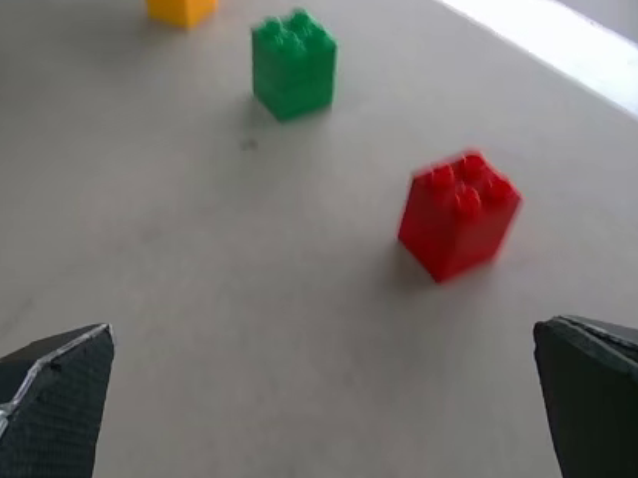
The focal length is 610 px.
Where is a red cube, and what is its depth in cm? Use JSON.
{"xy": [461, 205], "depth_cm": 21.5}
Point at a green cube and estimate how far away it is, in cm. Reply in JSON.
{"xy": [294, 54], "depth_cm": 27.3}
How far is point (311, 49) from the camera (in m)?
0.276
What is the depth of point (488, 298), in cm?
23.4
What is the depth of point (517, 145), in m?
0.287
